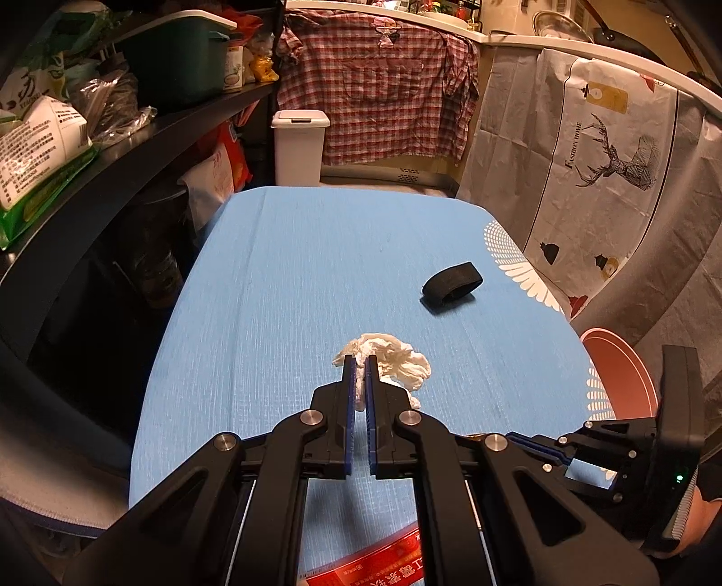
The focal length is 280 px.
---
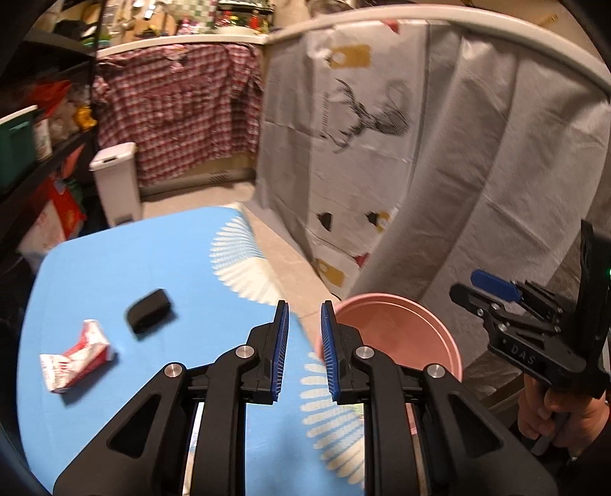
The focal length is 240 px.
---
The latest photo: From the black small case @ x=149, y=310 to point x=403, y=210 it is 42.7 centimetres.
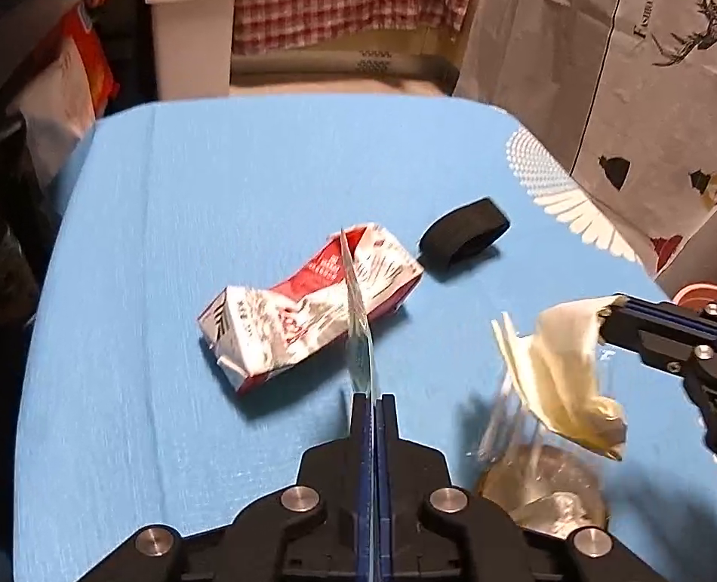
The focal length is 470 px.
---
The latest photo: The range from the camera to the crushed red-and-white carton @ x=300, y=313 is 24.2 centimetres.
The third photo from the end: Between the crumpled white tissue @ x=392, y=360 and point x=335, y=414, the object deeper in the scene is the crumpled white tissue @ x=392, y=360.
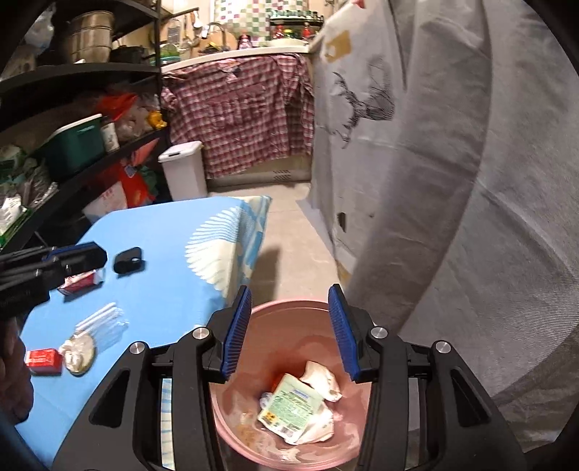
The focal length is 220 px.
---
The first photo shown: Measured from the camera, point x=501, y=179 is 81.7 centimetres away.
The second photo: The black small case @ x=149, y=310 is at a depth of 22.6 centimetres.
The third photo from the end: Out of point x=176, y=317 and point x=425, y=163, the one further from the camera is point x=425, y=163.
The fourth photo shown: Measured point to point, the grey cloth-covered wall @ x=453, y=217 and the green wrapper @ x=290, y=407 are 40.4 centimetres apart.
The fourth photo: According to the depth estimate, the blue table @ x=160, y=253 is 37.0 centimetres from the camera.
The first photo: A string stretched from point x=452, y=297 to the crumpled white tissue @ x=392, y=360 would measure 17.4 centimetres.
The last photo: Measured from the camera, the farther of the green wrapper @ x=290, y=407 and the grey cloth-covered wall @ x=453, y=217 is the green wrapper.
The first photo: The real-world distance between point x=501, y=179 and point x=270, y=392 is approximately 95.6 centimetres.
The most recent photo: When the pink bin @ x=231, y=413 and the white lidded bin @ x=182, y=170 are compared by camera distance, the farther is the white lidded bin.
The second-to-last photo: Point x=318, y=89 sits 117.9 centimetres from the camera.
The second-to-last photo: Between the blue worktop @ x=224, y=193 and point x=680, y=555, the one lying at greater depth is the blue worktop @ x=224, y=193.
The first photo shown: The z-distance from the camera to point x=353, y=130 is 98.4 centimetres.
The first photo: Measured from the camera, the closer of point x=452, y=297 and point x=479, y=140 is point x=452, y=297.
